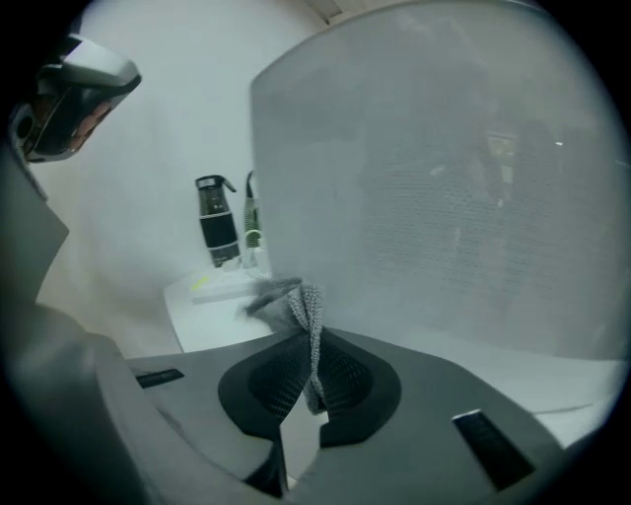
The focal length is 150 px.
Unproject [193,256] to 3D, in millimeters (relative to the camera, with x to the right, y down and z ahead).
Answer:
(-415, 17, 443)

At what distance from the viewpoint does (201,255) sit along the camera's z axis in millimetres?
466

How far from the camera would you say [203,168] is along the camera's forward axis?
1.402ft

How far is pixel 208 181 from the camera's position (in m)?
0.326

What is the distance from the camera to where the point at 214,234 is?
1.281ft

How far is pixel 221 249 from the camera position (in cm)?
41.3

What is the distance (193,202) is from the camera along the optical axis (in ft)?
1.388

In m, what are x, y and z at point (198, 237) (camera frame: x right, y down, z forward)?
(-0.400, -0.053, 0.451)

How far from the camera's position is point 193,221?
1.417 feet

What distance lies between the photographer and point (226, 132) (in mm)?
455

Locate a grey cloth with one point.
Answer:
[301,310]
